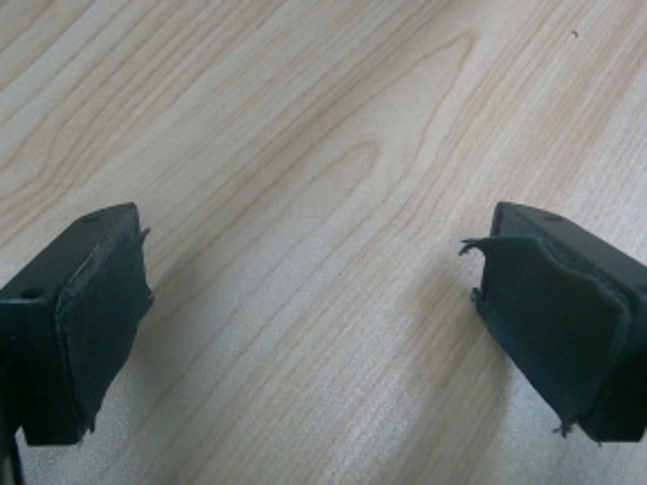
distance from camera to the point at 475,290? Give it in cm.
11.0 centimetres
Could you tell me how far apart the point at 544,459 and the point at 614,52 really are? Give it in cm.
11.4 centimetres
Depth of the point at 625,214 from the viewer? Give it in cm.
12.2 centimetres
Which is at a greater distance from the camera, the point at 614,52 or the point at 84,174?
the point at 614,52
